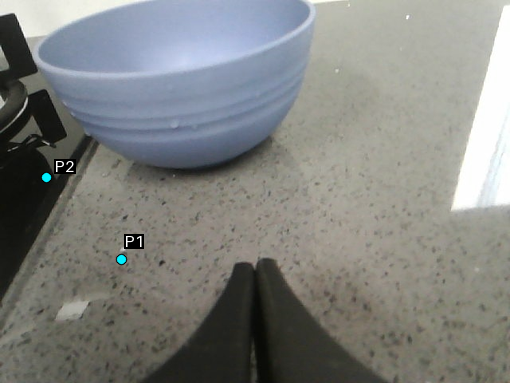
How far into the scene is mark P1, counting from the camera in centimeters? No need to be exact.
18
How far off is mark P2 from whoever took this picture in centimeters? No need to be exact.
23
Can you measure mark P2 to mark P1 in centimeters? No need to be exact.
9
